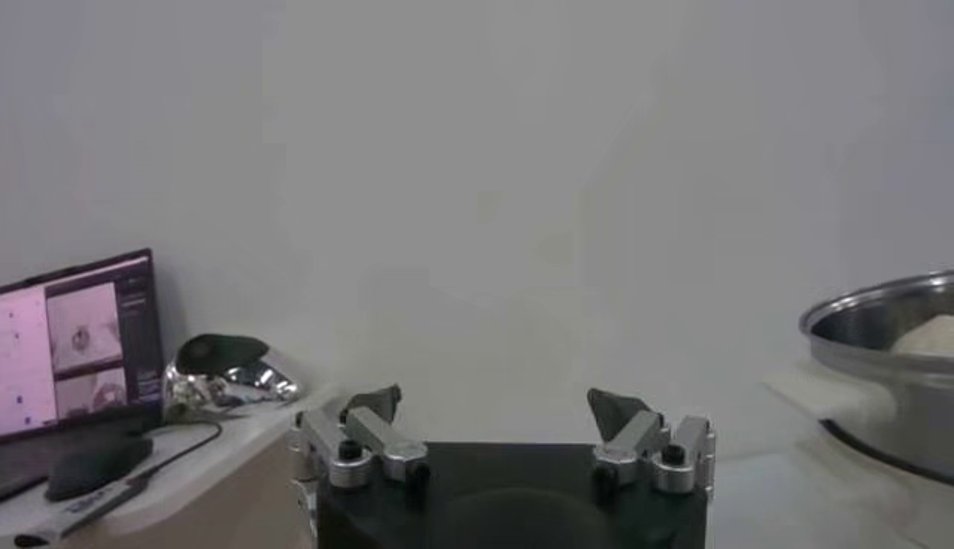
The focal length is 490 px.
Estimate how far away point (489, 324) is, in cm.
71.5
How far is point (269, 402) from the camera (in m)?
0.699
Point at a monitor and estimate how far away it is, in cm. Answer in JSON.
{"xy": [81, 343], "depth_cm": 81.7}
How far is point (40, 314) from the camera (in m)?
0.839
